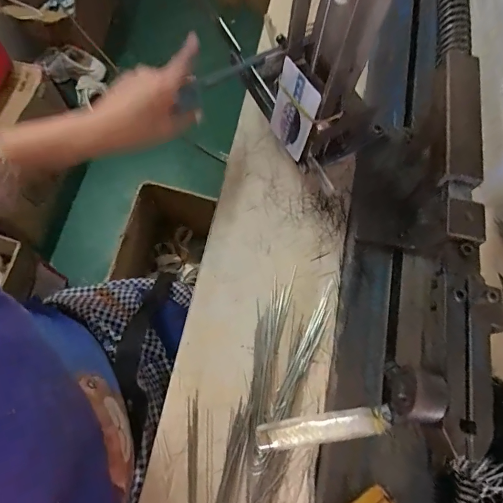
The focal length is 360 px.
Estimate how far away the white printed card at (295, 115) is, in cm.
34.5
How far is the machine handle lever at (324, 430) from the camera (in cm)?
25.0
